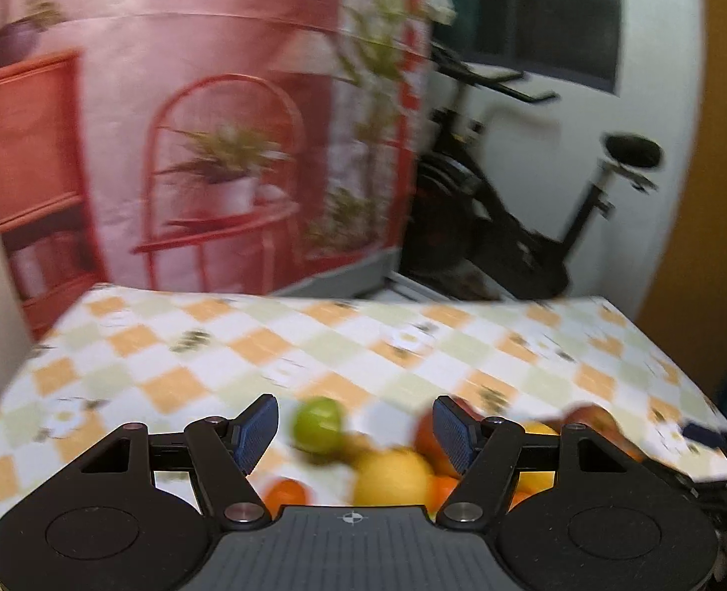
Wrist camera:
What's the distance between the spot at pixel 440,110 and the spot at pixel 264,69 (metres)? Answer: Somewhere around 0.725 m.
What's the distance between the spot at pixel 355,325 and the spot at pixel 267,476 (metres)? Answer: Somewhere around 0.231 m.
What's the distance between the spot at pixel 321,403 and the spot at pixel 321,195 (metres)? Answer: Somewhere around 0.840 m.
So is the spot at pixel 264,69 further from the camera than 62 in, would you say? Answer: no
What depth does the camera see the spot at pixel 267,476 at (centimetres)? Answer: 25.9 cm, roughly.
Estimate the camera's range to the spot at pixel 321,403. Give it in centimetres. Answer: Close to 28.0 cm.
